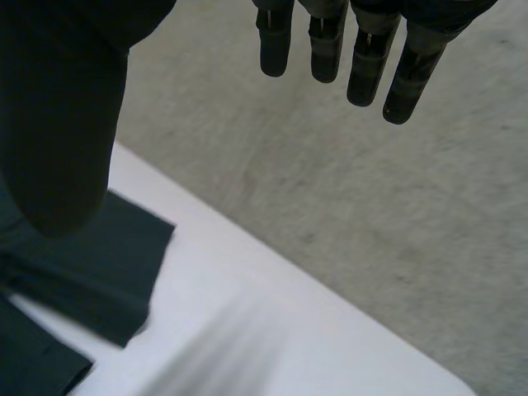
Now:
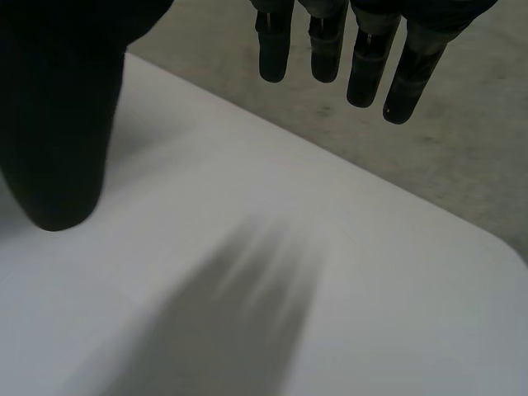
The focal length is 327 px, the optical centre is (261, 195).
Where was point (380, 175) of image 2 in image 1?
[355, 304]
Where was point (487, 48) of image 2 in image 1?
[451, 208]
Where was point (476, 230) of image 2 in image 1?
[445, 373]
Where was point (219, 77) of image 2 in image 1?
[217, 192]
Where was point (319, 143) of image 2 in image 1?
[301, 265]
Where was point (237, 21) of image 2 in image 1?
[238, 150]
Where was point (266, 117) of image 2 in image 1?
[255, 234]
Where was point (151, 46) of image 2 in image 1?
[161, 156]
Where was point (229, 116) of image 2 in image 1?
[220, 234]
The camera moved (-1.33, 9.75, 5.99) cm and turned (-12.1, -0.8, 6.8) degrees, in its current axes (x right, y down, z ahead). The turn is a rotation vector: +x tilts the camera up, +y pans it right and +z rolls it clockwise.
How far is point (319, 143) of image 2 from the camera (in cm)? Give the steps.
Match in image 1: (301, 265)
Lens distortion: small
Corrected for the turn = (301, 265) rotated by (12.1, 0.8, -6.8) degrees = (309, 190)
Disparity in y = 190 - 143 = 47 px
Pixels from centre = 190 - 195 = -5 px
Depth = (focal length * move down - pixels from centre * move ahead) / disparity = (327 * 9.75 - (-5) * 5.99) / 47 = (3188.25 - (-29.95)) / 47 = 3218.2 / 47 = 68.5 cm
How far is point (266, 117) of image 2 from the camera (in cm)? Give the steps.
Match in image 1: (255, 234)
Lens distortion: small
Corrected for the turn = (255, 234) rotated by (12.1, 0.8, -6.8) degrees = (260, 165)
Disparity in y = 165 - 117 = 48 px
Pixels from centre = 165 - 195 = -30 px
Depth = (focal length * move down - pixels from centre * move ahead) / disparity = (327 * 9.75 - (-30) * 5.99) / 48 = (3188.25 - (-179.7)) / 48 = 3367.95 / 48 = 70.2 cm
